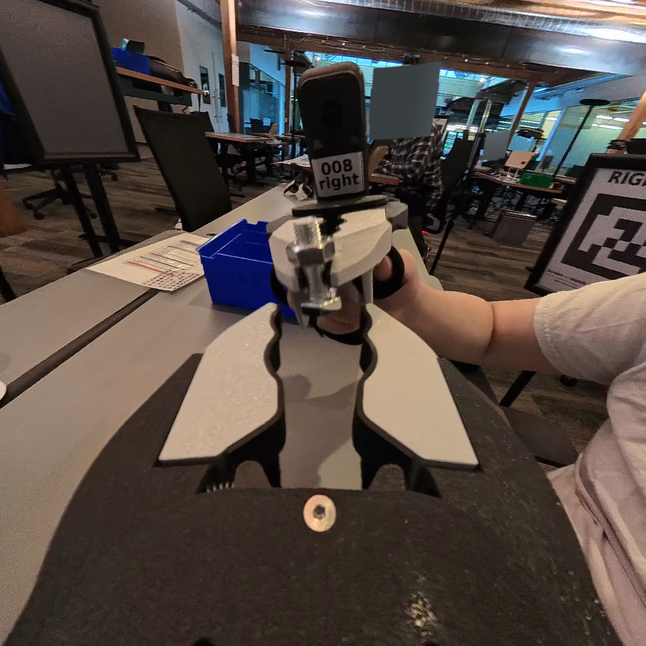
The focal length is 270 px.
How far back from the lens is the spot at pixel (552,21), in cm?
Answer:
386.1 cm
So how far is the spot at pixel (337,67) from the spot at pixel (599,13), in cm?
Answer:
653.2 cm
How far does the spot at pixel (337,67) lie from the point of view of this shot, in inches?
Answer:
6.6 in
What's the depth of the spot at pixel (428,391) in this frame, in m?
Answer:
0.080 m
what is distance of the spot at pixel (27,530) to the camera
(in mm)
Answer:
208 mm
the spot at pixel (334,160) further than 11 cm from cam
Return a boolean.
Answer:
True
